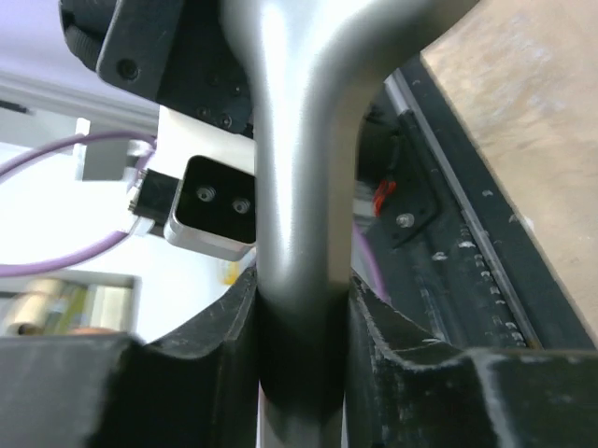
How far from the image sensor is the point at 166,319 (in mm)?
2263

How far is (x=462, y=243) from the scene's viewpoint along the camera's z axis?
299 millimetres

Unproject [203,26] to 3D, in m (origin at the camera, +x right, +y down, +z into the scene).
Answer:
(-0.037, -0.074, 0.132)

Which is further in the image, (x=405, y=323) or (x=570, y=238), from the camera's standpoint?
(x=570, y=238)

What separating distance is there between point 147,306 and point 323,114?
243.2cm

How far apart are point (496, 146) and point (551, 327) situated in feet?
0.457

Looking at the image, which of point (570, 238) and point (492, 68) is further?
point (492, 68)

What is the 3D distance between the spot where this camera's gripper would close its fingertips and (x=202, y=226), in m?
0.053

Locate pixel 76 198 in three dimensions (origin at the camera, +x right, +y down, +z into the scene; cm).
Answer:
(-150.6, -20.5, 238.1)

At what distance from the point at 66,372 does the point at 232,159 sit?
152 millimetres

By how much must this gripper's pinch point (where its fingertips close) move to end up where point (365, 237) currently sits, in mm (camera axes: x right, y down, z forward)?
(69, -9, 269)

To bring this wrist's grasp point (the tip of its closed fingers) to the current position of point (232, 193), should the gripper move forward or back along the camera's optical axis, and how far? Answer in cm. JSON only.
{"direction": "forward", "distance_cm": 2.6}

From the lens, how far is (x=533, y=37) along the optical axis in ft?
0.889

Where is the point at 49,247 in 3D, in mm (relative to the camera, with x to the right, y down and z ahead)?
(-1518, 107, 2143)

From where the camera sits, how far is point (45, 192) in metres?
2.325

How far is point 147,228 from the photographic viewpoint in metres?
0.178

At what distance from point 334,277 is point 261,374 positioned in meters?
0.040

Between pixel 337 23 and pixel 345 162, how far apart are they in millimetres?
36

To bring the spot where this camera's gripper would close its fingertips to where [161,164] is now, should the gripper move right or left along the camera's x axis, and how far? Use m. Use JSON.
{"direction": "left", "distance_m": 0.066}

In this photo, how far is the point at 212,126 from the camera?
16.8 cm

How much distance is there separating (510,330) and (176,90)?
0.253 m

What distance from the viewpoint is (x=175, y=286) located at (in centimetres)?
240.3

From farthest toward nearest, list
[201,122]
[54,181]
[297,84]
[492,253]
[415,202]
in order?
[54,181] > [415,202] > [492,253] > [201,122] > [297,84]

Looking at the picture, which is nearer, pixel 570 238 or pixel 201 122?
pixel 201 122

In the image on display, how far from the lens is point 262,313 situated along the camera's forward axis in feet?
0.370

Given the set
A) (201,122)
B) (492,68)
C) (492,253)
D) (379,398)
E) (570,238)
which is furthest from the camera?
(492,68)

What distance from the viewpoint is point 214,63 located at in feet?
0.471
